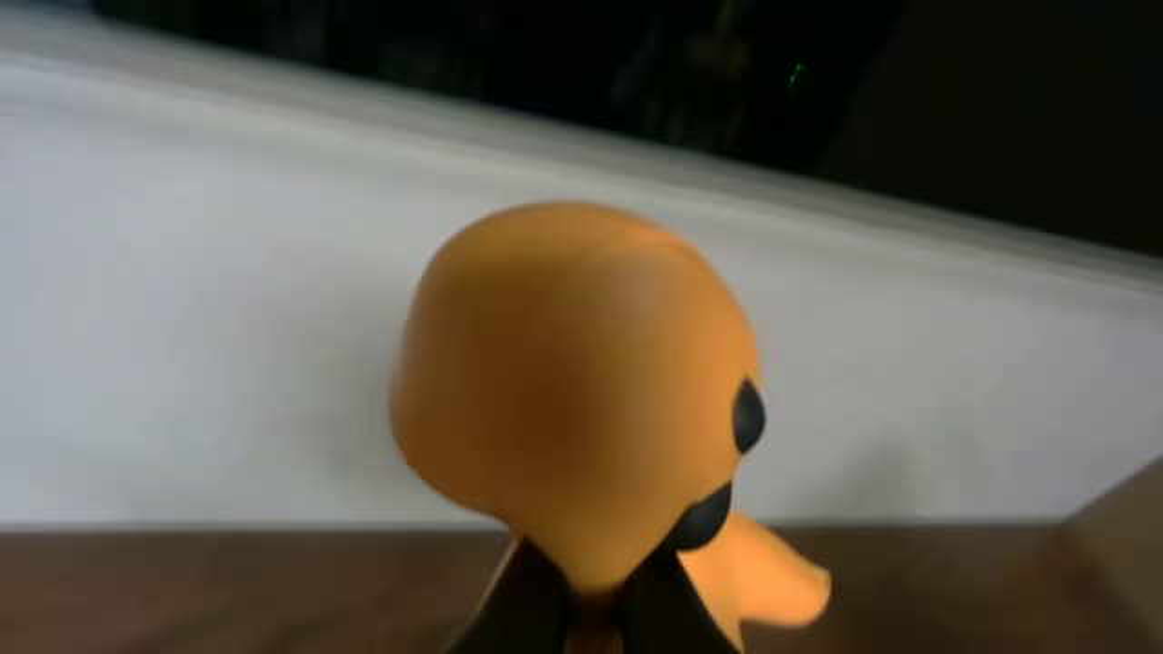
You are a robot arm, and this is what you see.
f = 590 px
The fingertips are 43.8 centimeters off the tabletop.
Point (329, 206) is 32.7 centimeters above the tabletop.
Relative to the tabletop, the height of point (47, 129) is 34.2 centimeters.
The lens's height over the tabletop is 52.2 centimeters.
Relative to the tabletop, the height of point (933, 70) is 45.9 centimeters.
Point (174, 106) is 36.2 centimeters above the tabletop.
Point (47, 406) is 14.7 centimeters above the tabletop.
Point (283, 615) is 0.0 centimeters above the tabletop.
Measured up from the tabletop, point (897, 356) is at 26.8 centimeters.
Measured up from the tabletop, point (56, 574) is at 0.0 centimeters.
